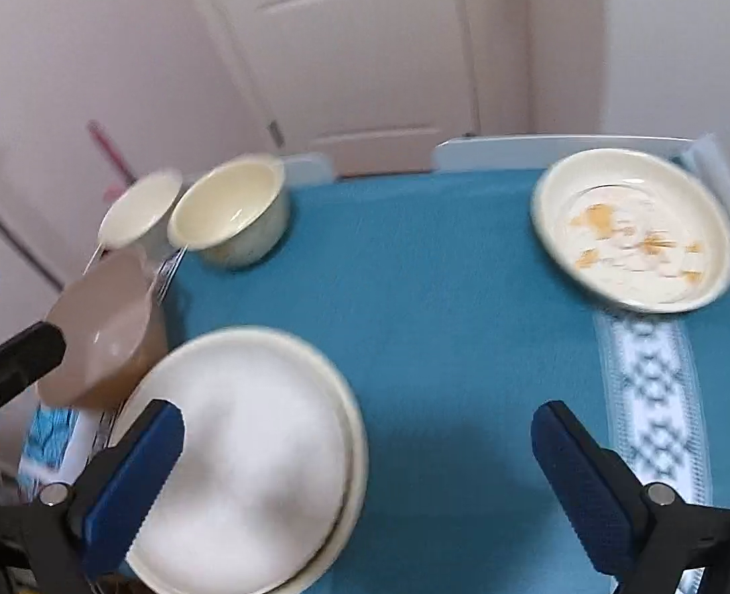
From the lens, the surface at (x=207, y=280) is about 15.1 inches away.
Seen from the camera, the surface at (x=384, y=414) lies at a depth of 10.4 inches.
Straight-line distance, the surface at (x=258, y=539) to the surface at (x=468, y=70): 50.1 inches.
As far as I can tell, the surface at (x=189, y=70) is 39.0 inches from the camera.
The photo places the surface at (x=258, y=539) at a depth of 8.8 inches.
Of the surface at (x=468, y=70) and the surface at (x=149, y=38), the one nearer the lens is the surface at (x=149, y=38).
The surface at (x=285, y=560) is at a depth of 8.1 inches.
